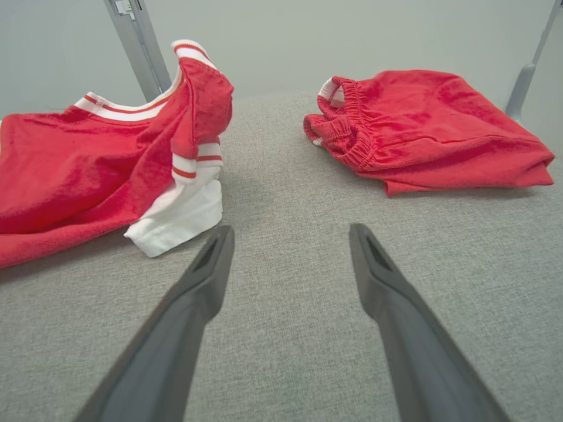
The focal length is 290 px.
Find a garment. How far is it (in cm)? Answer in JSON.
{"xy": [438, 141], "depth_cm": 23.0}
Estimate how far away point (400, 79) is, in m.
0.311
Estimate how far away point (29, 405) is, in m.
0.154
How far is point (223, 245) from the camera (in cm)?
9.9
